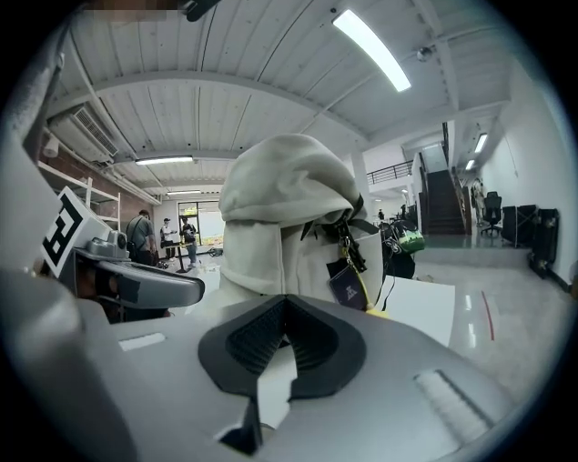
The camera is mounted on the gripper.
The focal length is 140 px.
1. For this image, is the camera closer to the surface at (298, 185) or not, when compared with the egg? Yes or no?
This photo doesn't show any egg.
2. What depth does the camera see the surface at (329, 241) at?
Around 236 mm.
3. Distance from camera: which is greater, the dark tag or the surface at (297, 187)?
The dark tag.
